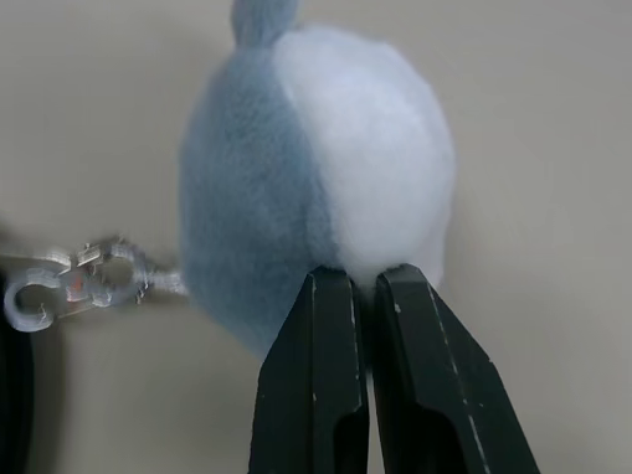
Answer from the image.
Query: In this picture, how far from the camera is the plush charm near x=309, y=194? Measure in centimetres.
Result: 8.7 centimetres or so.
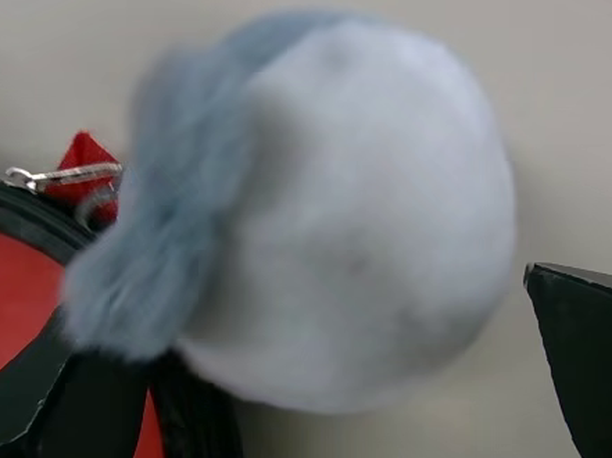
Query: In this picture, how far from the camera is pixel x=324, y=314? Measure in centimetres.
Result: 8.5 centimetres or so.
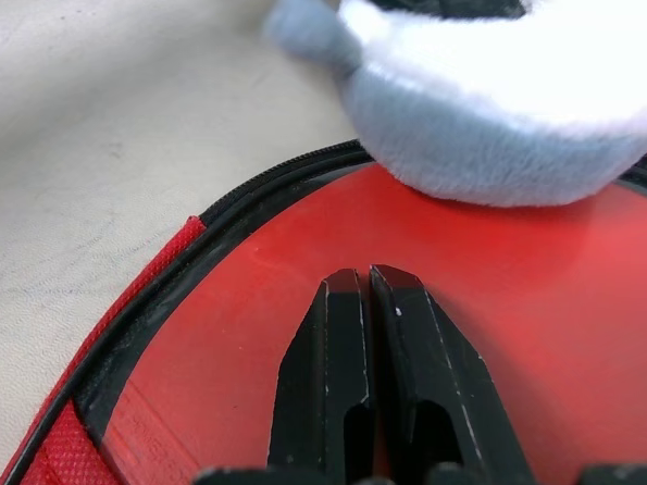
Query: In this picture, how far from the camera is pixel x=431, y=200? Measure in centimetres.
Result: 11.7 centimetres or so.
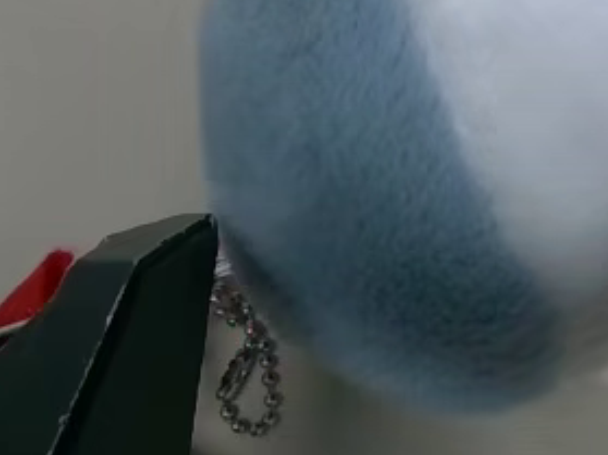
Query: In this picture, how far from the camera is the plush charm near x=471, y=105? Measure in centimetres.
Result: 8.1 centimetres or so.
